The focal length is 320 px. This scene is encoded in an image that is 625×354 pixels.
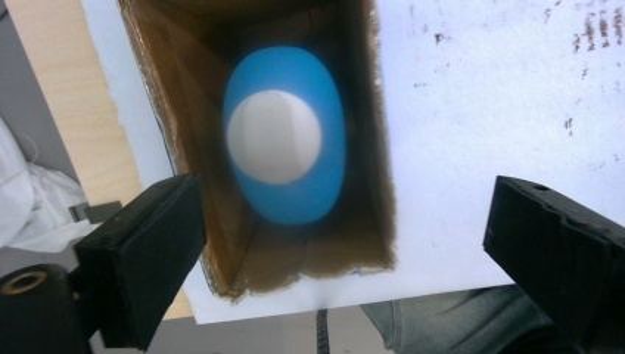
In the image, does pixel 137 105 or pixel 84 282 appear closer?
pixel 84 282

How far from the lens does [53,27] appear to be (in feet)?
1.002

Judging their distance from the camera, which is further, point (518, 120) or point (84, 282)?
point (518, 120)

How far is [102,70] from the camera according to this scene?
314 mm

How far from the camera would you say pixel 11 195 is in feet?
3.489

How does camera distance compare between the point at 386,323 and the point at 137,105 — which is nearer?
the point at 137,105

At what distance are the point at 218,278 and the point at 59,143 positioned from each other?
4.025 feet

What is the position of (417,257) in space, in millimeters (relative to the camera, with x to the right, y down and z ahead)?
(109, 84, 333)

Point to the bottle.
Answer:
(283, 154)

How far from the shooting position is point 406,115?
29.3 cm

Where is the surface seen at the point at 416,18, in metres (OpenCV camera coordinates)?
(0.088, -0.134, 0.270)

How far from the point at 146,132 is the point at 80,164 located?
0.102 metres

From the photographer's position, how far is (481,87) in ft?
0.928

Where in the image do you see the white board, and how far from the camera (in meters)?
(472, 111), 0.289 meters

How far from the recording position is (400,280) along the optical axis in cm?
34.2

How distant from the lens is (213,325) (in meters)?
1.179

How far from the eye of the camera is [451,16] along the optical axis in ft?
0.880

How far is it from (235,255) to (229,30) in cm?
17.8

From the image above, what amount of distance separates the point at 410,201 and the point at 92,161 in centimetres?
34.0
